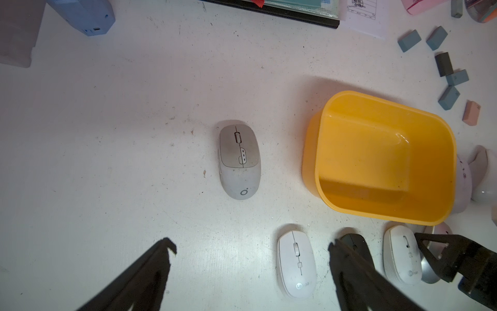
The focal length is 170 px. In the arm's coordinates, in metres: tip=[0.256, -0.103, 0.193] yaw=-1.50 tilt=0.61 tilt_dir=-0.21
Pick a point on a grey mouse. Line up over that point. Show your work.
Grey mouse: at (239, 161)
Spot straight below the gripper: (226, 200)
Gap right in the image: about 0.014 m
Gap up in the image: about 0.056 m
Image right, in the arm's axes = (cos(yaw), sin(yaw)) = (cos(-1.50), sin(-1.50)) = (0.071, -0.997)
Image up, in the arm's axes = (-sin(yaw), cos(yaw)) = (0.997, 0.071)
Move = gap right * image right + gap up * image up = 0.014 * (0.071, -0.997) + 0.056 * (0.997, 0.071) = (0.057, -0.010) m
Goal = tip + move = (0.256, -0.103) + (0.057, -0.010) = (0.313, -0.113) m
Distance to move = sqrt(0.057^2 + (-0.010)^2) = 0.058 m
Lined up before moving (within 0.02 m)? 0.058 >= 0.02, so no
